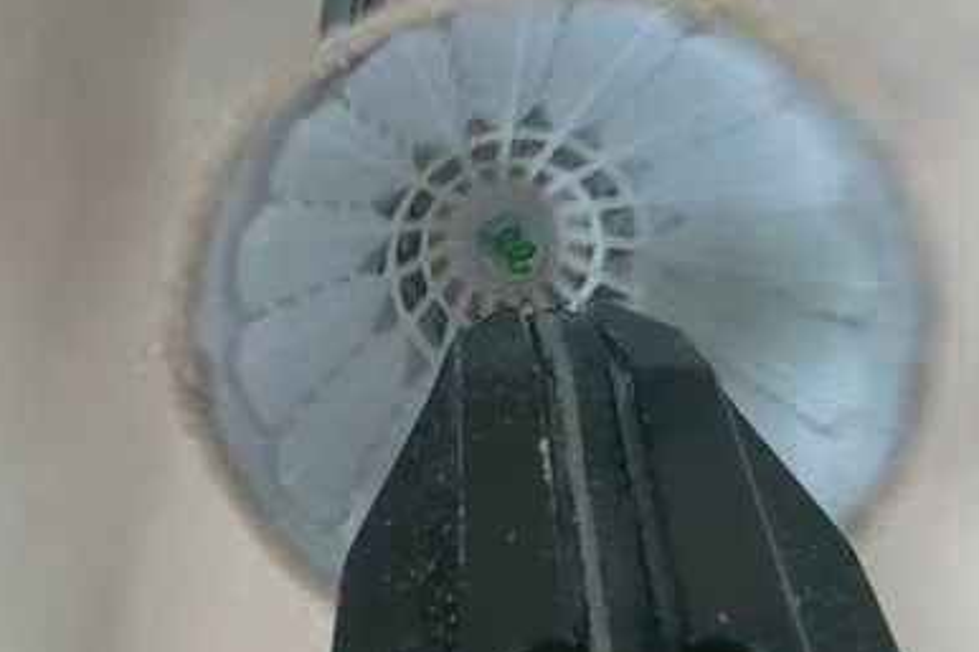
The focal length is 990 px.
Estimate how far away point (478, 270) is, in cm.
13.1
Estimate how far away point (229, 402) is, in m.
0.11
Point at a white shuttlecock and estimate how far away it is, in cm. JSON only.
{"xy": [526, 150], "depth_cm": 12.4}
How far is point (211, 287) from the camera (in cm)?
10.8
